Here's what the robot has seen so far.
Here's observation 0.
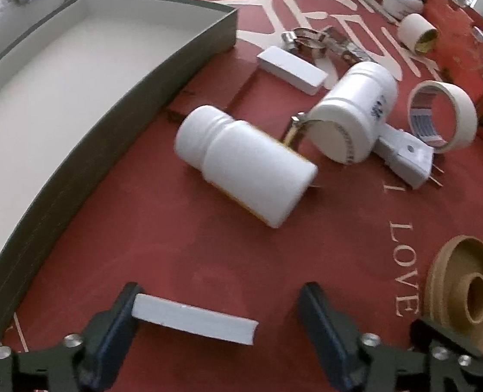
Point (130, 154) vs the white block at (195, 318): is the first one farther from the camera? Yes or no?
Yes.
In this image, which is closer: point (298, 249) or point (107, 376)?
Point (107, 376).
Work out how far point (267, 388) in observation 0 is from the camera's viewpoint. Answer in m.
0.100 m.
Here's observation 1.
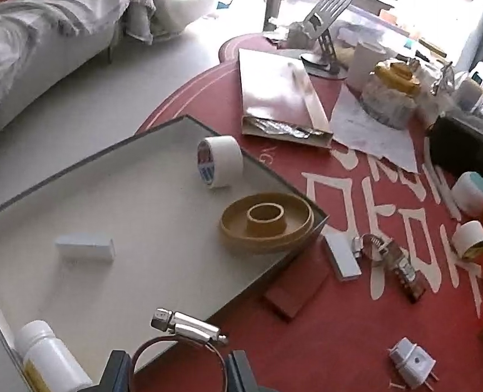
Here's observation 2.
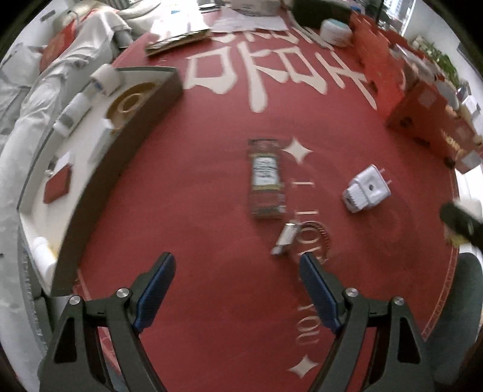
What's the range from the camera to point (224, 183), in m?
0.152 m.
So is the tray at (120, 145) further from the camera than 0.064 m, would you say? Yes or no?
Yes.
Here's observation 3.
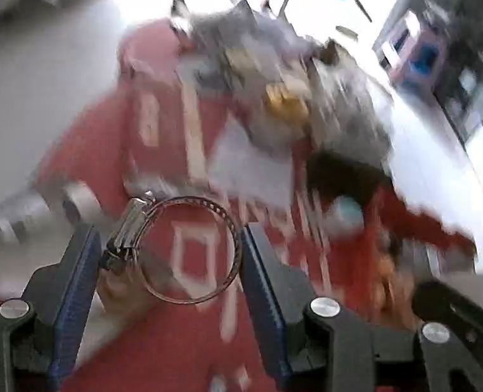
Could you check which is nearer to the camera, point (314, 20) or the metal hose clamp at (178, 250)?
The metal hose clamp at (178, 250).
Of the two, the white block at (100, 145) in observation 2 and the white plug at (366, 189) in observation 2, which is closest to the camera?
The white plug.
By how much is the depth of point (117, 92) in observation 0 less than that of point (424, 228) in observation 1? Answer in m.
0.235 m.
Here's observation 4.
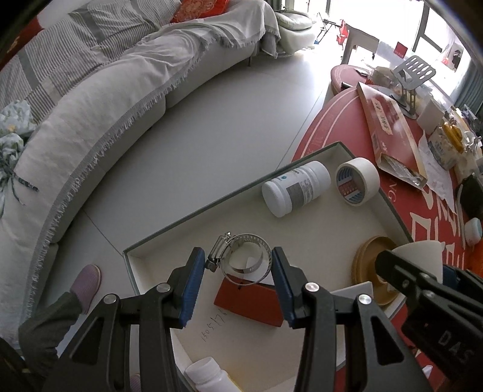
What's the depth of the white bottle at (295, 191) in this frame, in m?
0.172 m.
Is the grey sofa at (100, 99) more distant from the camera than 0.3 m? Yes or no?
Yes.
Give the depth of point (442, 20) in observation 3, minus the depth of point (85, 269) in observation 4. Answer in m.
1.594 m.
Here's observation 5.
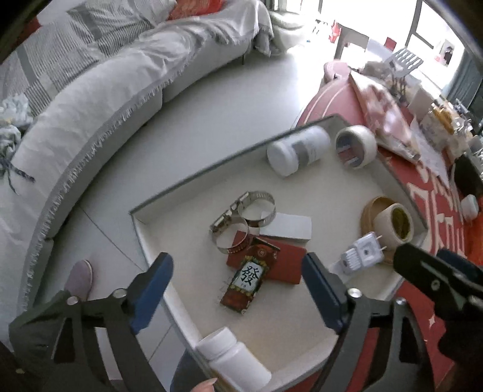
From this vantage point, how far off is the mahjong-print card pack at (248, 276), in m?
0.140 m.
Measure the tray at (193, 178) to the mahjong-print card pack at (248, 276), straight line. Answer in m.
0.102 m.
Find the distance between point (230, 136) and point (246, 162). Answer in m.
0.711 m.
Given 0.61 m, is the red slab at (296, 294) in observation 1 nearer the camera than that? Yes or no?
Yes.
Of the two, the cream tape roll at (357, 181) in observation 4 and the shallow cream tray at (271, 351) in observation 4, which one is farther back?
The cream tape roll.
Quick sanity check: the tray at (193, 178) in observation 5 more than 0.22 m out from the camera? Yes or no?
No.
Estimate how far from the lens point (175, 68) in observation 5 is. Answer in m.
0.589 m.
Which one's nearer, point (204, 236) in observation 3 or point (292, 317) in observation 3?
Point (292, 317) in observation 3.
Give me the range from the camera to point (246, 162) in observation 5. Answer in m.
0.193 m.
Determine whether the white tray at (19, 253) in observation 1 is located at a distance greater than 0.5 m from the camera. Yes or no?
No.
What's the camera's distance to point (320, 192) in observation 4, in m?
0.183 m.
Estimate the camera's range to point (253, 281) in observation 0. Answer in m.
0.122 m.
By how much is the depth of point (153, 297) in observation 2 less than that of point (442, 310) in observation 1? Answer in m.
0.237 m.
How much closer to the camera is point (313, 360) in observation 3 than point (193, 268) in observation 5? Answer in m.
0.089 m.
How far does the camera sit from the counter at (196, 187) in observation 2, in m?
0.153 m.
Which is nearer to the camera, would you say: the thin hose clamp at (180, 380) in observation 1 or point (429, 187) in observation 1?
The thin hose clamp at (180, 380) in observation 1.
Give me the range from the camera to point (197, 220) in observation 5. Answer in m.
0.184 m.
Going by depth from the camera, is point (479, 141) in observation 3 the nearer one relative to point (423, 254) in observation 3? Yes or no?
No.
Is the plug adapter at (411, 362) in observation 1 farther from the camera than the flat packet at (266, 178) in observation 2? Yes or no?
Yes.
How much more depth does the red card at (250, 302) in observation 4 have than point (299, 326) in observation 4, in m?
0.090 m.
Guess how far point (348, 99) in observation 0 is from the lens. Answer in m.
0.124 m.
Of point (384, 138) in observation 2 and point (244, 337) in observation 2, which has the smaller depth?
Point (244, 337) in observation 2.
